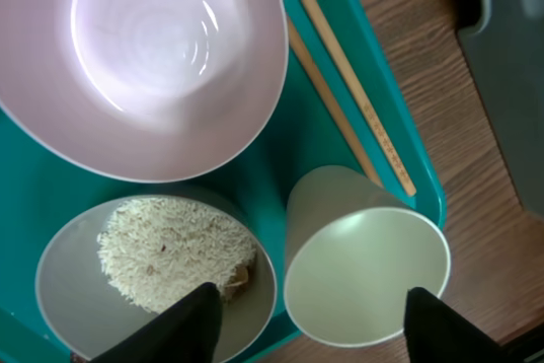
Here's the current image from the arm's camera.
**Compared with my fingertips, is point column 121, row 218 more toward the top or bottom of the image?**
Point column 121, row 218 is nearer the top of the image than the fingertips.

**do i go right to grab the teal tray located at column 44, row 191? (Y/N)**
N.

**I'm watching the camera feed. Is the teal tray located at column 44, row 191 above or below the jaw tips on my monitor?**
In the picture, the teal tray located at column 44, row 191 is above the jaw tips.

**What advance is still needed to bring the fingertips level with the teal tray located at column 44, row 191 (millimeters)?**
Something like 99 millimeters.

